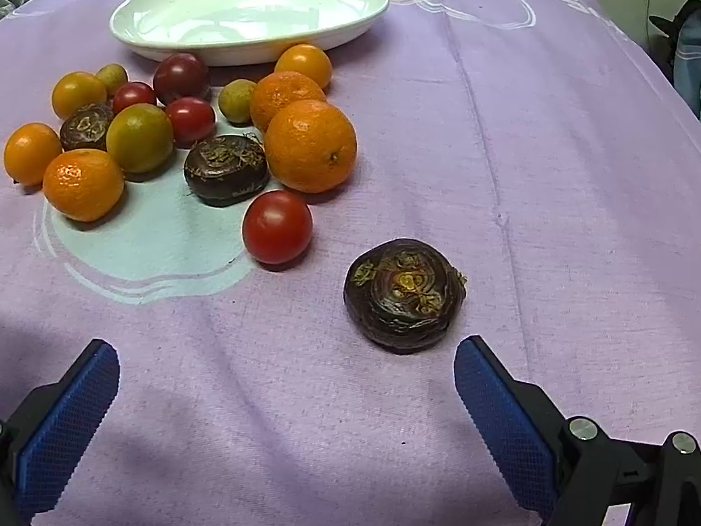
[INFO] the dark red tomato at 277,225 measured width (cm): 2.9
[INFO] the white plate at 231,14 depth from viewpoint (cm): 37.7
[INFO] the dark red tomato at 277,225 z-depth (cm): 16.9
